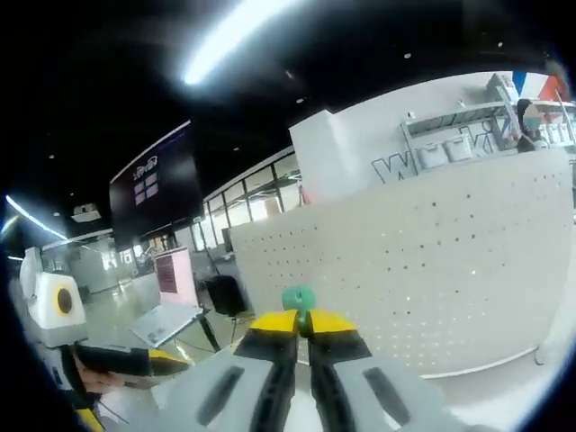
Could you estimate how far the hook at (298, 297) is from the camera? Answer in meters. Return JSON.

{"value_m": 0.13}

Checking: how far is the point at (235, 104) from my camera right now? Answer in meters. Return JSON.

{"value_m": 2.19}

What's the z-distance of the point at (226, 193) from the camera? Answer in meters. Return JSON.

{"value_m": 5.53}

Of the point at (344, 146) and the point at (166, 276), is the latter farther from the camera? Return JSON.

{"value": false}

If I'm looking through this camera, how far away is the point at (328, 190)? Answer in meters. Return JSON.

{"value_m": 2.80}

